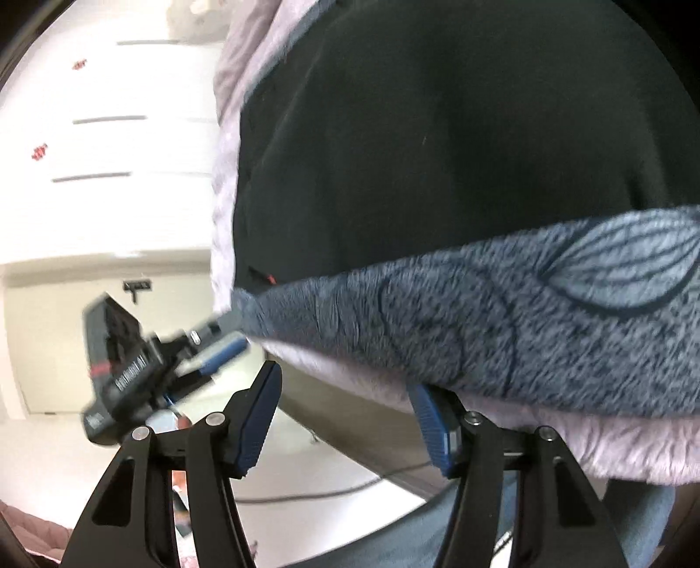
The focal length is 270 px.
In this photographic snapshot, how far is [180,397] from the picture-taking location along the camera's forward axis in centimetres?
22.8

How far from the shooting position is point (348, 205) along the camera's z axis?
0.11 metres

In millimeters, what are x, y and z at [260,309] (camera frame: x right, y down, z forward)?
(-75, 11, 232)

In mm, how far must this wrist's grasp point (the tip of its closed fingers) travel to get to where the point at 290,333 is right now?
75

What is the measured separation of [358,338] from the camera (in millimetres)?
114

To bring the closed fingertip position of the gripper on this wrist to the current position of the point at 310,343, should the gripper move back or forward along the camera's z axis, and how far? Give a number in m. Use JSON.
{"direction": "forward", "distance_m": 0.041}

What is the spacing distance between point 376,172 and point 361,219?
0.02 metres

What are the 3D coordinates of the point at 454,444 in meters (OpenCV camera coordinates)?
(0.031, 0.041, 0.063)

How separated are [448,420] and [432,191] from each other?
71 mm

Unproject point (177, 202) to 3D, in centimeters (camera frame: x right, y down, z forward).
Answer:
(-81.8, -46.5, 108.0)

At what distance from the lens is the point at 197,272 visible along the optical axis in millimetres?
1453

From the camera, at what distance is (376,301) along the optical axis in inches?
3.84

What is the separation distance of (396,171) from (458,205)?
26 millimetres

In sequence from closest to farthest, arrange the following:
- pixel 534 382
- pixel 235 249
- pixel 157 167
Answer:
1. pixel 534 382
2. pixel 235 249
3. pixel 157 167

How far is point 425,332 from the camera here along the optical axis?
0.08m

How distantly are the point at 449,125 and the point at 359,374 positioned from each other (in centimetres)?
13.0

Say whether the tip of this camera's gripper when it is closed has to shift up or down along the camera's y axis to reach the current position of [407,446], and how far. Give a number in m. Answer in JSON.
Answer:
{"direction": "down", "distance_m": 0.534}

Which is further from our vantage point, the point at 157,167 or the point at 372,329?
the point at 157,167

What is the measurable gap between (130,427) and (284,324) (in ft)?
0.49

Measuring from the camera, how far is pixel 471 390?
0.08m

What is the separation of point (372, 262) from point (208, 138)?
1.51m

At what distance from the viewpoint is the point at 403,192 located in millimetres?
84

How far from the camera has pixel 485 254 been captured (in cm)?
6.5

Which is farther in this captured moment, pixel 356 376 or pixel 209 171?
pixel 209 171

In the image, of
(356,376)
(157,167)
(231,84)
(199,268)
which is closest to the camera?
(356,376)

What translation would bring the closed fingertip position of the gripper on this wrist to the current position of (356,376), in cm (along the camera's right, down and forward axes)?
(0.6, 1.0, 2.4)

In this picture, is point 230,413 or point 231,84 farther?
point 231,84
